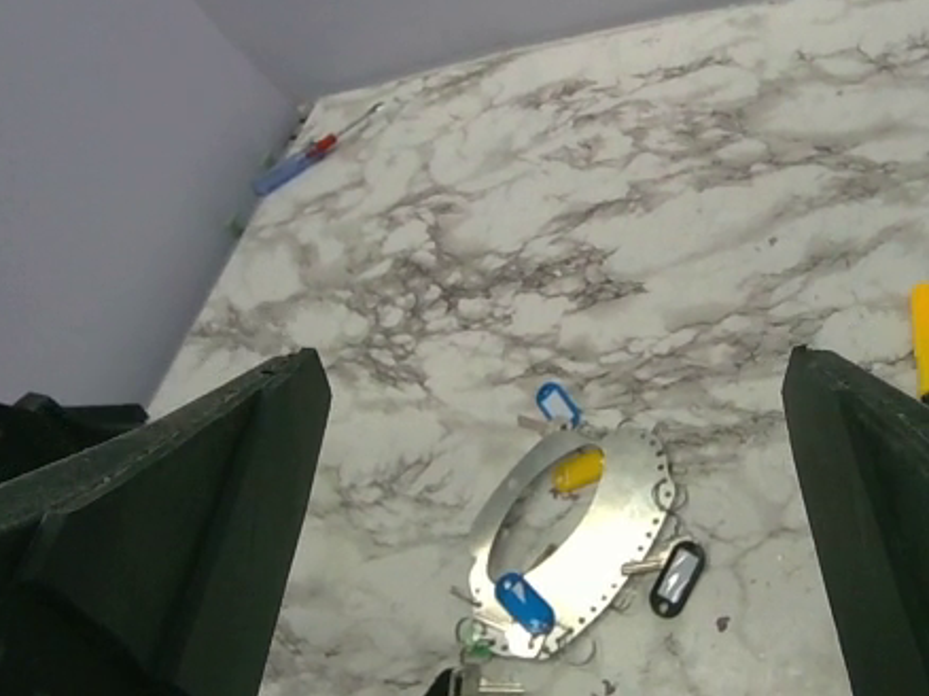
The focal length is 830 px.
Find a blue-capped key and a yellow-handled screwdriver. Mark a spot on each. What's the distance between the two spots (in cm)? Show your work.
Blue-capped key: pixel (527, 607), depth ≈ 53.3 cm
Yellow-handled screwdriver: pixel (927, 338), depth ≈ 51.4 cm
Offset in the image plane ≈ 30.5 cm
Depth offset = 53.3 - 51.4 = 1.9 cm
Distance = sqrt(offset in the image plane^2 + depth offset^2) = sqrt(30.5^2 + 1.9^2) = 30.6 cm
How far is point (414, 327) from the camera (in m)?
0.75
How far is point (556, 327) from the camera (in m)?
0.68
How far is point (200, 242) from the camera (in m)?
1.00
